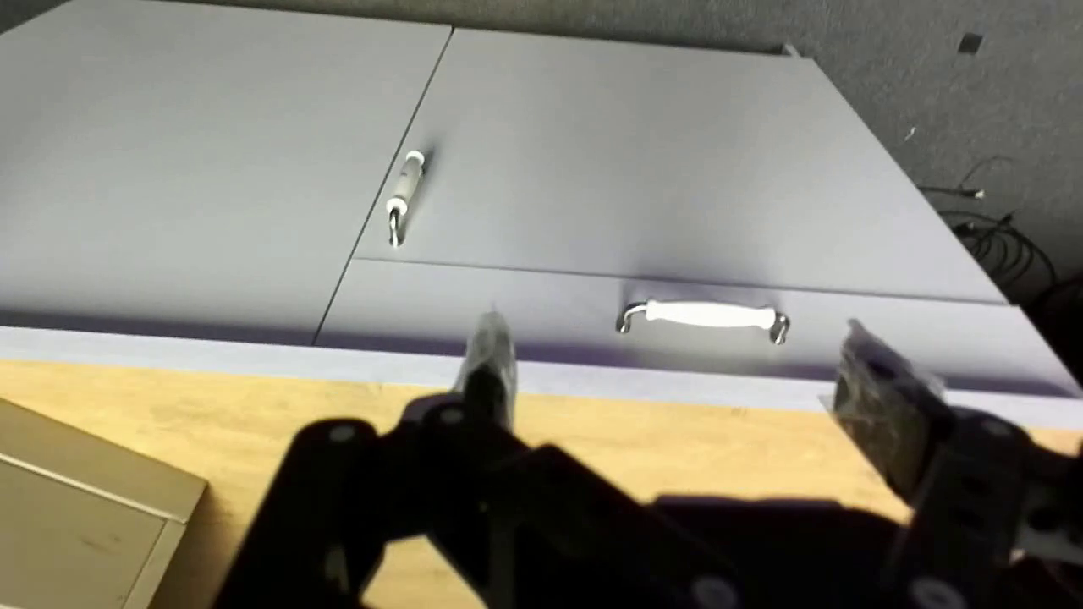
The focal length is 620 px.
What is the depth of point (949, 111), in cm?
114.9
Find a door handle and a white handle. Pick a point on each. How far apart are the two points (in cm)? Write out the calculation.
Door handle: at (406, 187), depth ≈ 55.1 cm
White handle: at (711, 313), depth ≈ 47.4 cm
Gap across the image ≈ 27.4 cm
Depth gap = 55.1 - 47.4 = 7.7 cm
Straight-line distance = √(gap across the image² + depth gap²) = √(27.4² + 7.7²) = 28.5 cm
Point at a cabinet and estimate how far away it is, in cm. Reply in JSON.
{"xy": [77, 534], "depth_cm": 40.7}
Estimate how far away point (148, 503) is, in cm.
43.1
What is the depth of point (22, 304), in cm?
44.0
